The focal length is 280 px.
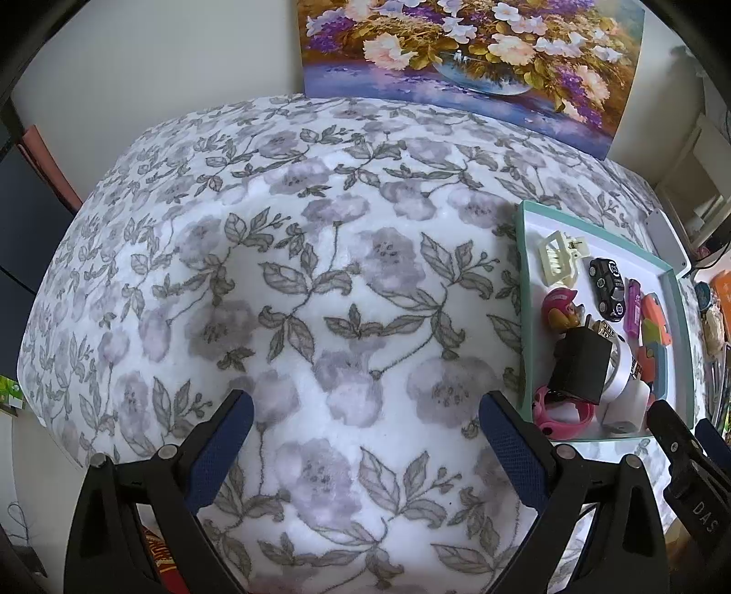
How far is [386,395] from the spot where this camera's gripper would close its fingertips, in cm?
7.4

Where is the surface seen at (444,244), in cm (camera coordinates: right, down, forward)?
(7.4, -6.5, 24.8)

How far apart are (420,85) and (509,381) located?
44.8 cm

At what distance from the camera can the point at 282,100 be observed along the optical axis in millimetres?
391

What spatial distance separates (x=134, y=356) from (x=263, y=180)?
0.238 metres

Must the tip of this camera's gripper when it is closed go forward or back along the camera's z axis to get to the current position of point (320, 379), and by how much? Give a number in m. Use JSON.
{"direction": "forward", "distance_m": 0.074}

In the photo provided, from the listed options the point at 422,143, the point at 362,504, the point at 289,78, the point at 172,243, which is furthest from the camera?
the point at 289,78

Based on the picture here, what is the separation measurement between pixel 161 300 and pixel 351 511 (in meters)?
0.262

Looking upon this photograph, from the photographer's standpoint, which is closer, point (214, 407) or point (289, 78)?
point (214, 407)

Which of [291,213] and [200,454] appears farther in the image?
[291,213]

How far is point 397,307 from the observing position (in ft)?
0.739

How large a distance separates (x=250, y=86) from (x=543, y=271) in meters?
0.606

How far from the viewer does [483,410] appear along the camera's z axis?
108 millimetres

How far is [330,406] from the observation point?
0.196 metres

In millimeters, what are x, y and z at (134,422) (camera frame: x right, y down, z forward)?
(-221, 104, 187)

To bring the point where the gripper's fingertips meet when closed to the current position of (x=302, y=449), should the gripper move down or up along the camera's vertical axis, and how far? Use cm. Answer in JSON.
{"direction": "down", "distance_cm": 6.4}

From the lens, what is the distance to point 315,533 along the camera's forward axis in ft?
0.513

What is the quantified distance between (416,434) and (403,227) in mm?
183

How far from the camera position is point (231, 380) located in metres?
0.205

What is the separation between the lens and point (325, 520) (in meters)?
0.161

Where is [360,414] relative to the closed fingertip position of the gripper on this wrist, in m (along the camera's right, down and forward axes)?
(-0.002, 0.037, 0.063)

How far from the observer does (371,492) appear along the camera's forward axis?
17.0 centimetres

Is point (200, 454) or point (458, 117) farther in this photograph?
point (458, 117)

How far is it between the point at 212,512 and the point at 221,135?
1.683 feet

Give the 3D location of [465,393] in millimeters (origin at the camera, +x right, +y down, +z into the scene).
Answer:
(77, 60, 196)

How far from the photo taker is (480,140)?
317 millimetres

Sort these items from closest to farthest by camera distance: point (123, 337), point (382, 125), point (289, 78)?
point (123, 337), point (382, 125), point (289, 78)
